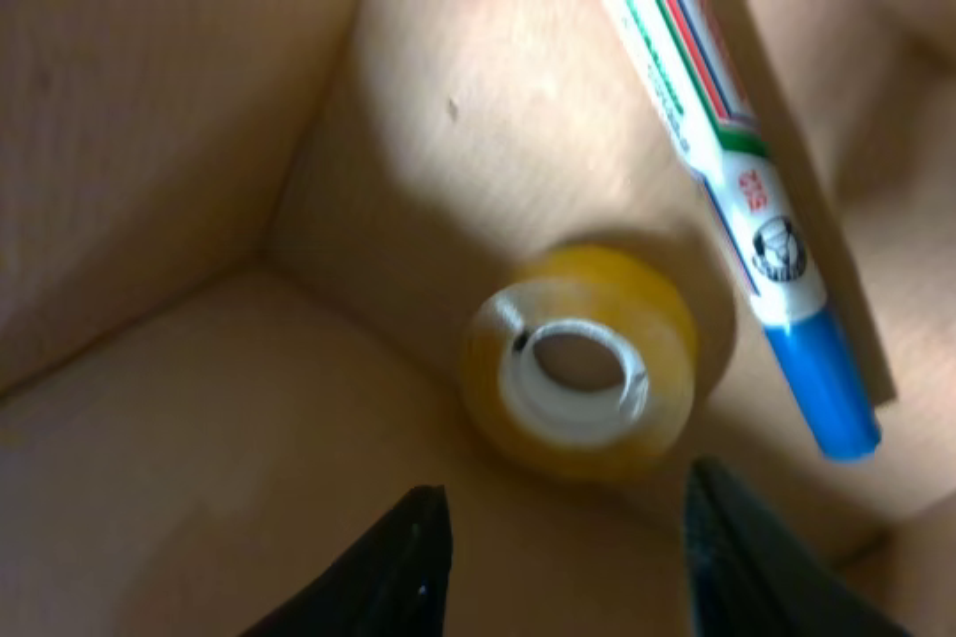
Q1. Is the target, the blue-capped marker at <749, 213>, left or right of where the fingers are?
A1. Right.

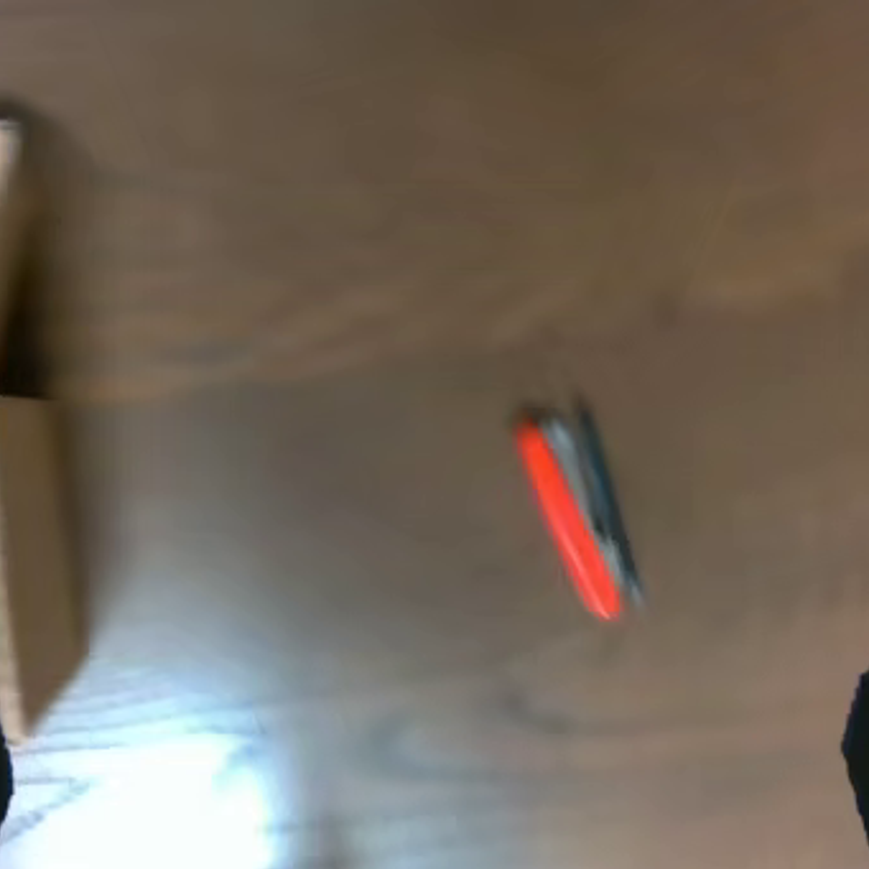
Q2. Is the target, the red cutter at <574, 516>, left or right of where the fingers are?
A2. Right.

